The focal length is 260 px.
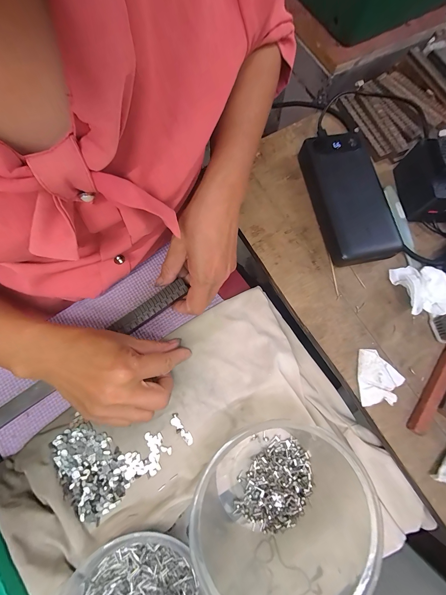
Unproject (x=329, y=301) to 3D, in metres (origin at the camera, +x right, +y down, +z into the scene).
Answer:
(0.116, 0.005, 0.280)

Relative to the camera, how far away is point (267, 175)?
318 millimetres

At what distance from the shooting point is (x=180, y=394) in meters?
0.28

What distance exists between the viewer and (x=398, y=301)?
28.1 cm

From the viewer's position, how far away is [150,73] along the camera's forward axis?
0.517ft

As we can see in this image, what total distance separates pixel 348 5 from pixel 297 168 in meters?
0.29

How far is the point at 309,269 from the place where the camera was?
11.36 inches

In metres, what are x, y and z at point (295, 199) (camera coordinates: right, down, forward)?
(0.086, -0.117, 0.308)

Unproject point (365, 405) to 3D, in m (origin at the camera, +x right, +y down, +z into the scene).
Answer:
(0.141, 0.107, 0.254)

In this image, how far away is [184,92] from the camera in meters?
0.17

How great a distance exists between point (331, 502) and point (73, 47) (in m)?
0.39

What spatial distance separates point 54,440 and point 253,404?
0.661 feet

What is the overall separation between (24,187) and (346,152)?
311mm

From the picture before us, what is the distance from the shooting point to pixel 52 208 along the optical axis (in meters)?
0.18

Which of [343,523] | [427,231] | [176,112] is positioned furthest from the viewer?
[427,231]

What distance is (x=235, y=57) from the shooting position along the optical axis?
7.52 inches

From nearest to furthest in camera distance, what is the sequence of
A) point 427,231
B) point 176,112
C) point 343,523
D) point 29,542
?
point 176,112
point 29,542
point 343,523
point 427,231

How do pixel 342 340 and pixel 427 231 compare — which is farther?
pixel 427 231

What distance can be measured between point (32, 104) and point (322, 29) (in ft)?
1.61

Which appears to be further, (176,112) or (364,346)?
(364,346)

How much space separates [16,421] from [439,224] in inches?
20.06

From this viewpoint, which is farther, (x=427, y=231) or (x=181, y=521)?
(x=427, y=231)

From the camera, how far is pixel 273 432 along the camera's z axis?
0.28m
